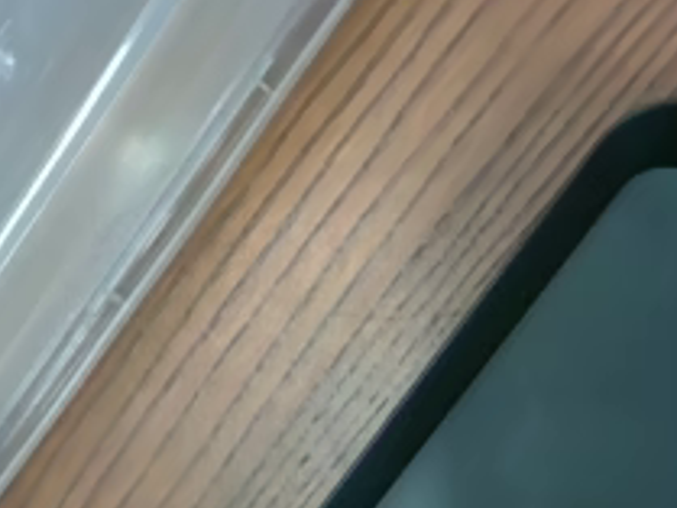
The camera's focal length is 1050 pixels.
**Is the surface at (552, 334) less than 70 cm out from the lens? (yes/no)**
Yes

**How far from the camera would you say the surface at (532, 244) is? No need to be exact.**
It's about 33 cm away.

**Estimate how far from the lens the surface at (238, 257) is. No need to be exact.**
That's 35 cm.

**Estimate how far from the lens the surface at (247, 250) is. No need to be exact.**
Roughly 35 cm from the viewpoint.

